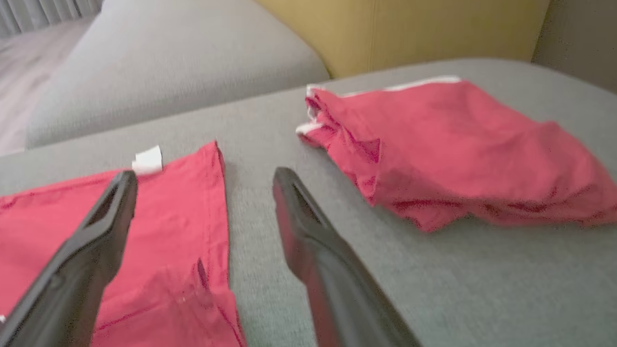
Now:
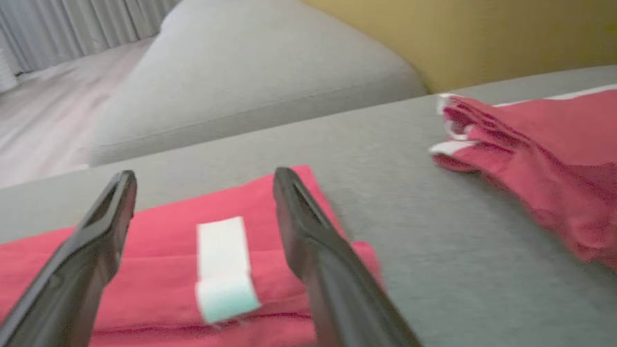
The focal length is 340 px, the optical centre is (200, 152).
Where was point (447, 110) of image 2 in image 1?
[307, 99]
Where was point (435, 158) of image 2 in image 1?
[299, 136]
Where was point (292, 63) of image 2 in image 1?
[216, 51]
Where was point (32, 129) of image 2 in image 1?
out of view
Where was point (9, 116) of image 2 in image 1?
out of view
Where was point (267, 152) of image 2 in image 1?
[180, 133]
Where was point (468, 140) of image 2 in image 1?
[317, 123]
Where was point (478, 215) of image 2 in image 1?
[319, 178]
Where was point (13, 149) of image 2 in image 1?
out of view
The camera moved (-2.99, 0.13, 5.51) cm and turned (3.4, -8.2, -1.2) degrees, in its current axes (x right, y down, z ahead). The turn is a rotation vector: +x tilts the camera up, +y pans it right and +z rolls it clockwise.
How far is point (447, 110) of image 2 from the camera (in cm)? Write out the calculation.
Same point in image 1: (307, 99)
Lens distortion: small
Without the rotation = (307, 99) rotated by (-3.4, 8.2, 1.2) degrees = (363, 120)
Shift in x = 363 − 447 = -84 px
Pixels from centre = 363 − 200 = 163 px
Depth = (focal length × move right − pixels from centre × move ahead) ÷ shift = (340 × (-2.99) − 163 × 5.51) ÷ (-84) = (-1016.6 − 898.13) ÷ (-84) = -1914.73 ÷ (-84) = 22.8 cm
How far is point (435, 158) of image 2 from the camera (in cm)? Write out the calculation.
Same point in image 1: (299, 136)
Lens distortion: small
Without the rotation = (299, 136) rotated by (-3.4, 8.2, 1.2) degrees = (354, 159)
Shift in x = 354 − 435 = -81 px
Pixels from centre = 354 − 200 = 154 px
Depth = (focal length × move right − pixels from centre × move ahead) ÷ shift = (340 × (-2.99) − 154 × 5.51) ÷ (-81) = (-1016.6 − 848.54) ÷ (-81) = -1865.14 ÷ (-81) = 23.0 cm
